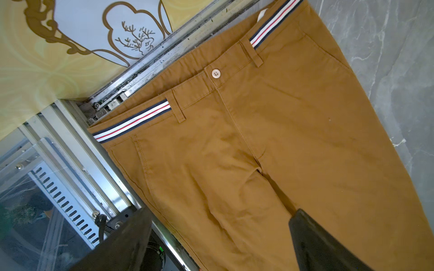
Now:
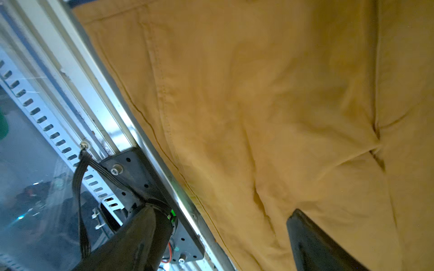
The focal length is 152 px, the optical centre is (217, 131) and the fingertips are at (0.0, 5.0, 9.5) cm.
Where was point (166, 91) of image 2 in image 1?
[148, 168]
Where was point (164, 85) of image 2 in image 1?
[147, 165]
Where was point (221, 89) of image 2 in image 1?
[176, 160]
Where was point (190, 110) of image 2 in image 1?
[162, 174]
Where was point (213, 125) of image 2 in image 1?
[175, 179]
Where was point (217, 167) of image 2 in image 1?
[182, 202]
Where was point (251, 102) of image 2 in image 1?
[193, 162]
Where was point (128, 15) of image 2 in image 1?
[127, 140]
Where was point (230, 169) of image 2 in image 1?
[189, 202]
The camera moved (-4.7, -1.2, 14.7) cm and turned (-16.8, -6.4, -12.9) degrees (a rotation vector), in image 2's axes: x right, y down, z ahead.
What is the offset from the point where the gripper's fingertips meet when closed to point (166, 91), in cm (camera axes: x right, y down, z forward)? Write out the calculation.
In image 1: (148, 168)
Lens distortion: small, but non-square pixels can throw off triangulation
Depth ≈ 13.9 cm
Right of the camera ≈ -4.7 cm
Down from the camera ≈ -3.4 cm
Offset = (right, down, depth) - fingertips = (-4.7, -3.4, 13.9) - (0.0, 5.0, 9.5) = (-4.7, -8.4, 4.4) cm
Between the fingers? no
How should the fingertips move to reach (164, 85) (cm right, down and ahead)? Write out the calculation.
In image 1: (147, 165)
Lens distortion: small, but non-square pixels can throw off triangulation
Depth ≈ 13.7 cm
Right of the camera ≈ -4.8 cm
Down from the camera ≈ -3.9 cm
Offset = (right, down, depth) - fingertips = (-4.8, -3.9, 13.7) - (0.0, 5.0, 9.5) = (-4.8, -8.9, 4.2) cm
Between the fingers? no
